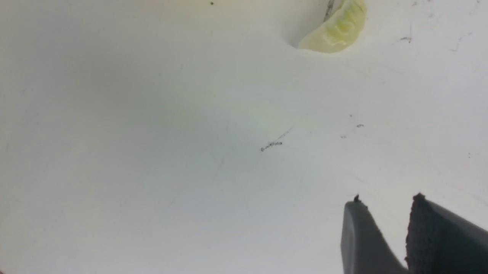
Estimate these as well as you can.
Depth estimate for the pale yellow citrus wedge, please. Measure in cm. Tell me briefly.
The pale yellow citrus wedge is at a depth of 24.2 cm.
